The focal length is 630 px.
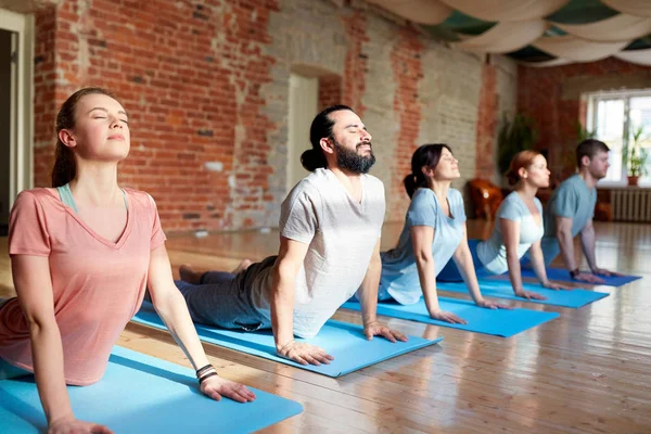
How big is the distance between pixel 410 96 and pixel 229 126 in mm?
3864

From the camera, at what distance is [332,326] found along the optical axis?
270 centimetres

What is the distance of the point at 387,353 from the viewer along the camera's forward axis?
224 centimetres

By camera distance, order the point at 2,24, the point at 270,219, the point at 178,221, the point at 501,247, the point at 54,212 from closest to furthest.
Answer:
the point at 54,212
the point at 501,247
the point at 2,24
the point at 178,221
the point at 270,219

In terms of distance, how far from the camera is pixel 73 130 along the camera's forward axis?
1607 millimetres

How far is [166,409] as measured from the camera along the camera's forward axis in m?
1.64

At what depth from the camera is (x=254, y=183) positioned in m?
7.43

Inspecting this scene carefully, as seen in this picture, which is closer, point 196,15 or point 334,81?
point 196,15

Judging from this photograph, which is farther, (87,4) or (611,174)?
(611,174)

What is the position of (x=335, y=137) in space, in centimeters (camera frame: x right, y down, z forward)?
(4, -29, 227)

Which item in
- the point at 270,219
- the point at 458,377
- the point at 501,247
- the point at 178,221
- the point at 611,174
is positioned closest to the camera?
the point at 458,377

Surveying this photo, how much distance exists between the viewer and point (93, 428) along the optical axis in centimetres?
142

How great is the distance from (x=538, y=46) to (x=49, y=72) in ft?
22.6

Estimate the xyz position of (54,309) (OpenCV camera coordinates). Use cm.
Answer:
(-70, 24, 162)

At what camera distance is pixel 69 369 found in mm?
1756

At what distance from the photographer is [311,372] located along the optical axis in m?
2.04

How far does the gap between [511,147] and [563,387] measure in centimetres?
1095

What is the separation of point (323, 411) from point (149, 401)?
1.55ft

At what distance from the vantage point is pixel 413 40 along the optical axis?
32.5 feet

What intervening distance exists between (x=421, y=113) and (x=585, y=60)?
261 centimetres

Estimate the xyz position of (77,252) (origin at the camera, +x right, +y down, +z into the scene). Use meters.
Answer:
(-0.62, 0.09, 1.57)

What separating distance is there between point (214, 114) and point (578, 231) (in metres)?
4.05

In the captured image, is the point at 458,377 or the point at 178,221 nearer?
the point at 458,377
